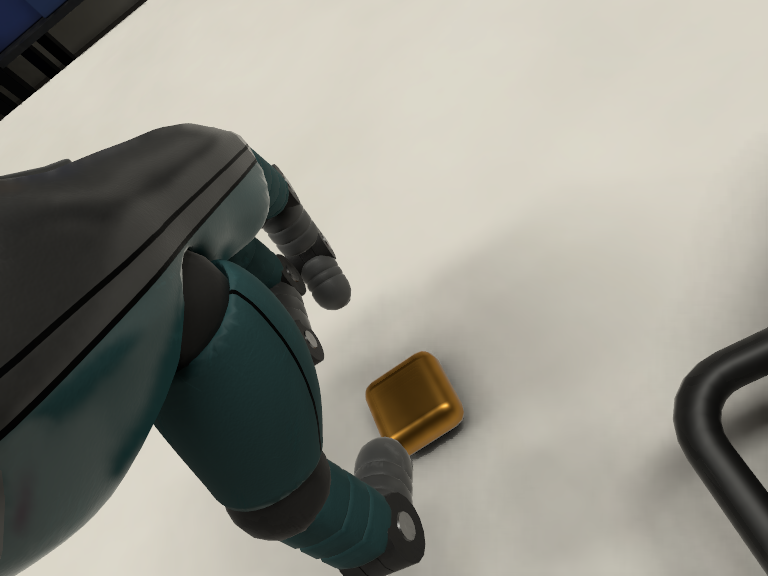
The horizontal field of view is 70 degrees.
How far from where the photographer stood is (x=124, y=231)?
74mm

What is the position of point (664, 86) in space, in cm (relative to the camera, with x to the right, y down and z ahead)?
(11.6, -8.4, 22.7)

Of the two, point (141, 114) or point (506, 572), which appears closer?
point (506, 572)

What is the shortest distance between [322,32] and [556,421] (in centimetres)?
32.3

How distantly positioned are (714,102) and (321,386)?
0.638 feet

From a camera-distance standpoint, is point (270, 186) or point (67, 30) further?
point (67, 30)

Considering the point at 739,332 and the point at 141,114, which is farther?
the point at 141,114

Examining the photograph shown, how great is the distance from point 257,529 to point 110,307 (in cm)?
6.1

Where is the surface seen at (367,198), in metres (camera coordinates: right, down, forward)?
(-0.008, -0.046, 0.281)

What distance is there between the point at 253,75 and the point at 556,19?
22.7cm

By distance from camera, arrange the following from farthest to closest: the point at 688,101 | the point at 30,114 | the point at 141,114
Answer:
the point at 30,114
the point at 141,114
the point at 688,101

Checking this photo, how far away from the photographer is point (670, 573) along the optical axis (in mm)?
149

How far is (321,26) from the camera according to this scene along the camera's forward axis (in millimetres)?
394

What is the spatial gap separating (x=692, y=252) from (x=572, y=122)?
84mm

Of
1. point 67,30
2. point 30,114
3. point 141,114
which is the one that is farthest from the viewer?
point 67,30

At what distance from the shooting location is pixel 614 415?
0.175m

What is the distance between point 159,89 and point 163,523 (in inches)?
14.97

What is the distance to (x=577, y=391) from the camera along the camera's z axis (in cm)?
18.4

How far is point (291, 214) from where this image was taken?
0.182 metres

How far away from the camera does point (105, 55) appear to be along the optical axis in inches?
23.55

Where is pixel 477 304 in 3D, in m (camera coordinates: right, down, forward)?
(0.037, 0.007, 0.219)

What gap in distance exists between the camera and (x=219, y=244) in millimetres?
103

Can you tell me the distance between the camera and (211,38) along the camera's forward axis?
0.480m
